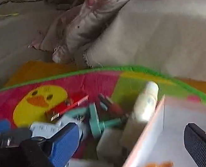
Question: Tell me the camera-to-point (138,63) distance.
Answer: 17.9 inches.

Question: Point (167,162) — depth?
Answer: 10.4 inches.

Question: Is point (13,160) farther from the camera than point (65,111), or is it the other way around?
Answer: Point (65,111).

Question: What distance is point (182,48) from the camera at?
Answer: 15.5 inches.

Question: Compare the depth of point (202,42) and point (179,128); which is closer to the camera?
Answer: Point (179,128).

